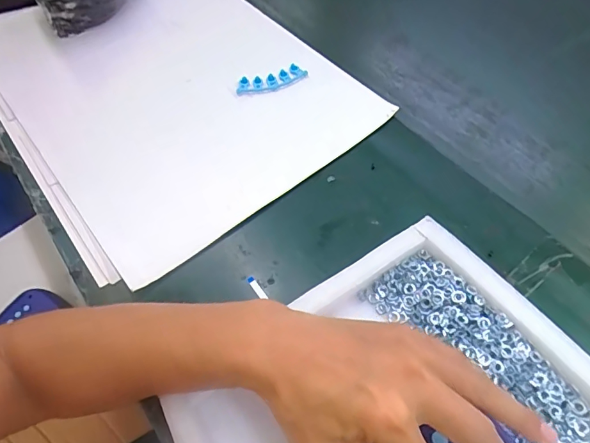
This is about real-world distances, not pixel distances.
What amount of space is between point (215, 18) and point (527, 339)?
25.70 inches

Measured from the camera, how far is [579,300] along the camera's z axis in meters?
0.410

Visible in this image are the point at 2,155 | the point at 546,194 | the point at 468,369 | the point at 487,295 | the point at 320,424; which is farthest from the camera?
the point at 2,155

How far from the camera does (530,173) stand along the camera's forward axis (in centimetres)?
50.5

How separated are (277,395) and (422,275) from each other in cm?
18.4

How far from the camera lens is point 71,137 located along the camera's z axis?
930 millimetres

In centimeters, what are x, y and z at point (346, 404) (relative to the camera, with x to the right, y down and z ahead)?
(2.9, 10.4, 24.9)

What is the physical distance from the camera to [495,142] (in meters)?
0.528

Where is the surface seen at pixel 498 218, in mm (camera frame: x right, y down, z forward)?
(212, -3, 454)

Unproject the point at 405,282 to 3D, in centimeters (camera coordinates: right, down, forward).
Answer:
(10.0, 5.5, 39.4)

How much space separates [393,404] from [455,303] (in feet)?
0.543

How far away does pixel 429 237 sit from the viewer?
0.407 metres

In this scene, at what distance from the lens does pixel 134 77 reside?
835 mm

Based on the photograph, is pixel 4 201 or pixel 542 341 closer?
pixel 542 341

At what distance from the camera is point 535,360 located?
350 millimetres

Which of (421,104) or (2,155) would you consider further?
(2,155)

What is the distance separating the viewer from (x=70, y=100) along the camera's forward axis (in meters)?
0.868

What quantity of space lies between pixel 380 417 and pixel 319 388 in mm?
40

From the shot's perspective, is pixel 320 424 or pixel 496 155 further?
pixel 496 155

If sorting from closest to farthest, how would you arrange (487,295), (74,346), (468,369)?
(468,369), (74,346), (487,295)

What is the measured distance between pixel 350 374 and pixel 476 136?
387 mm

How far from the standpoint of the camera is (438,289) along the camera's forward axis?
0.386 meters

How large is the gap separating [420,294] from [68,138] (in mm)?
853
